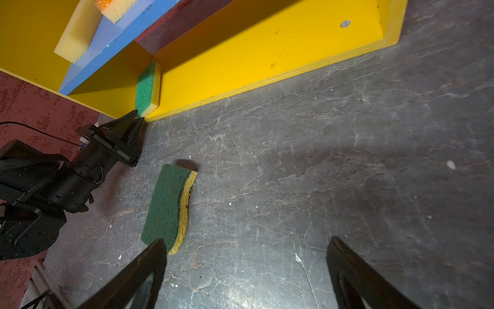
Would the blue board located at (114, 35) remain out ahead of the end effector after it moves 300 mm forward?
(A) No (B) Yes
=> (A) No
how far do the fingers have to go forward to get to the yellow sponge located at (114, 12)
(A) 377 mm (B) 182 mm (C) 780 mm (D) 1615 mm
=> (B) 182 mm
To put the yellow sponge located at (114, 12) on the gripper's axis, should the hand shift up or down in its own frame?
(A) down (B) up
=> (B) up
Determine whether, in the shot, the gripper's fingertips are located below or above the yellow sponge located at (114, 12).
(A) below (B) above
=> (A) below
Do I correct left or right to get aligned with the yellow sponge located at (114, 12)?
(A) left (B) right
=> (A) left
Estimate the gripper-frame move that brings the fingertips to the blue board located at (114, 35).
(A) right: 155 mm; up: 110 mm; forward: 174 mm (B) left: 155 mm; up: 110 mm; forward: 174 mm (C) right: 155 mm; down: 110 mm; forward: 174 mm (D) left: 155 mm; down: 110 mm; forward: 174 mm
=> (B) left: 155 mm; up: 110 mm; forward: 174 mm
